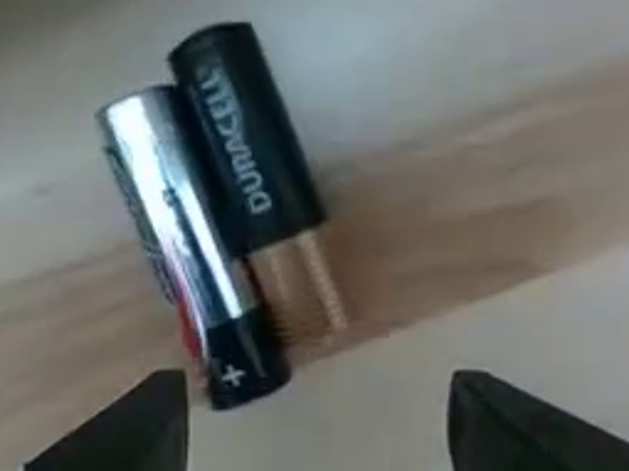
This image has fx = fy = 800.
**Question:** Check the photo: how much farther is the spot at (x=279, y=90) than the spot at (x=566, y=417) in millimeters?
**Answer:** 35 mm

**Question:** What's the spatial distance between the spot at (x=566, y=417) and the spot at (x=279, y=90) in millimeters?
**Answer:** 64 mm

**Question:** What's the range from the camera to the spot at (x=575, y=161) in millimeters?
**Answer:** 126 mm

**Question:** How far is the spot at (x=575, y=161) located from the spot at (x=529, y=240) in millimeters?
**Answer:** 14 mm

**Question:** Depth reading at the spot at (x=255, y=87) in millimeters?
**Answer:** 112 mm

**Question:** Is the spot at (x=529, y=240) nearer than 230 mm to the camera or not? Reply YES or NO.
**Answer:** YES

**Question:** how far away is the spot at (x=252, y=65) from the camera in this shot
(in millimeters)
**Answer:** 113 mm

